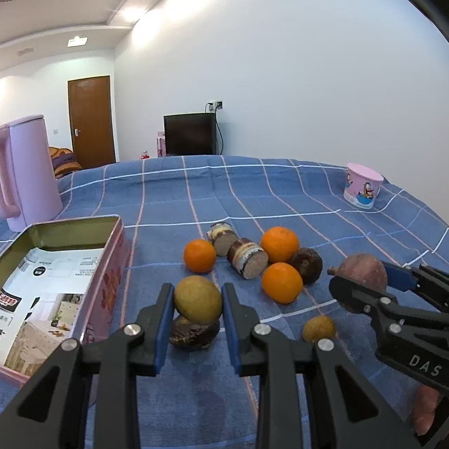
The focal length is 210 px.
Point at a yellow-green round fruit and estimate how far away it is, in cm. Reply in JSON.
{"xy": [198, 301], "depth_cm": 10.2}
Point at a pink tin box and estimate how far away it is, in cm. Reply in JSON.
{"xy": [89, 314], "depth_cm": 12.6}
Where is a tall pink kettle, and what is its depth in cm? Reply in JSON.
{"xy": [22, 186], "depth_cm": 27.7}
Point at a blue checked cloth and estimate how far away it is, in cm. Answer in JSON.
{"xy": [168, 201], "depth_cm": 38.3}
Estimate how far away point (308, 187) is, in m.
0.443
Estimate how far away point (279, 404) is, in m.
0.041
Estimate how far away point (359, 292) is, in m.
0.101
